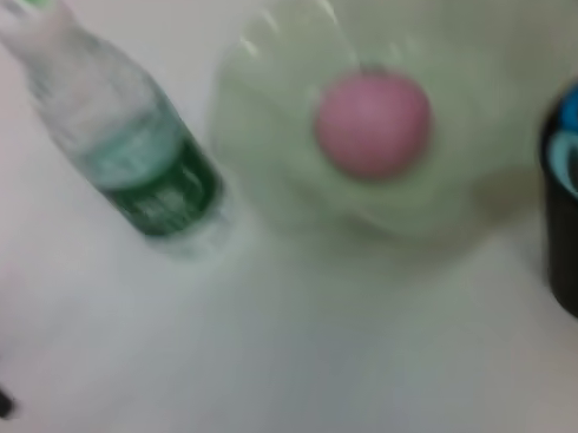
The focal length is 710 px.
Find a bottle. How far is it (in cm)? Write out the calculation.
Location: (145, 163)
Opposite edges: (66, 157), (155, 81)
Apparent size = sqrt((155 - 66)^2 + (157 - 81)^2) = 117 px
True size: about 5.8 cm
Distance = focal length * true size / apparent size = 710 * 5.8 / 117 = 35.2 cm
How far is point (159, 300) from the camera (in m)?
0.431
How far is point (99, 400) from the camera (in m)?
0.406
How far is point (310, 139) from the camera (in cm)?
45.2
